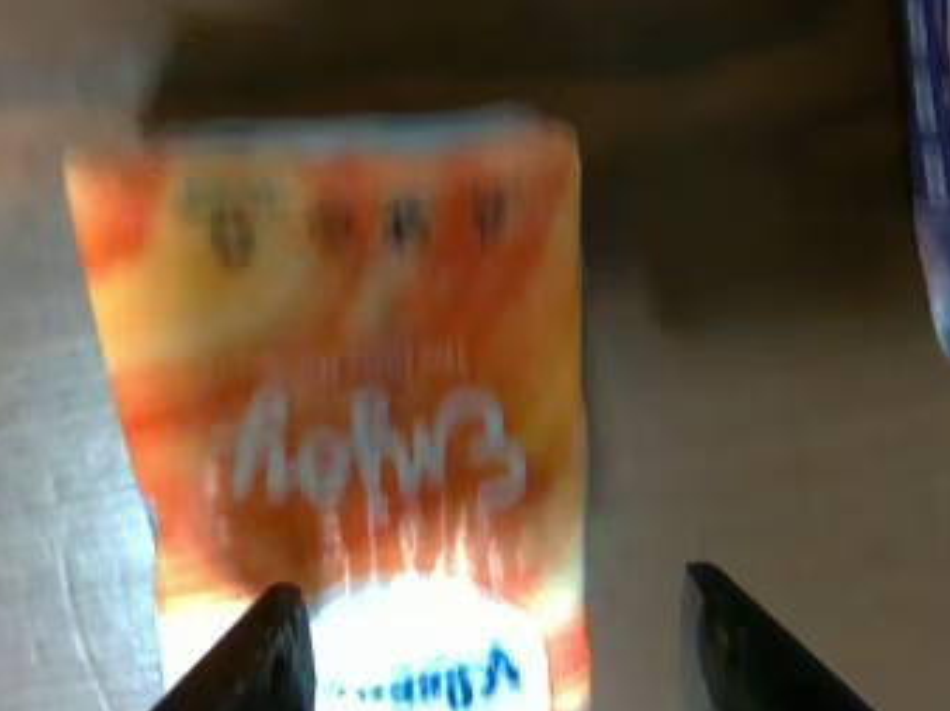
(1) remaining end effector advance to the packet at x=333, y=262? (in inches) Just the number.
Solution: 0.5
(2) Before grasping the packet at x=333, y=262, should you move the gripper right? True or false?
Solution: false
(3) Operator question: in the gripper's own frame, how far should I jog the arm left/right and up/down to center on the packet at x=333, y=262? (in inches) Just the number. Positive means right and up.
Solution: (-0.5, 1.5)
